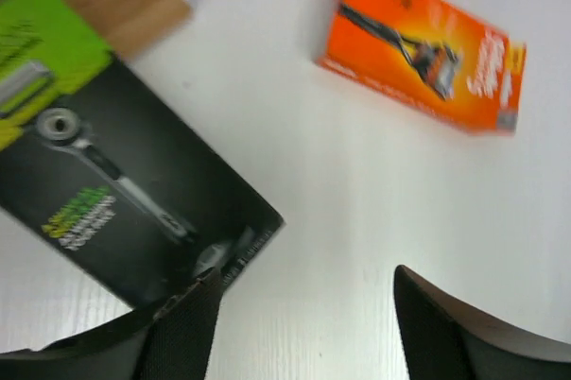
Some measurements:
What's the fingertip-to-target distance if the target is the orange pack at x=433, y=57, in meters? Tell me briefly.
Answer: From the fingertips, the distance to the orange pack at x=433, y=57 comes to 0.27 m.
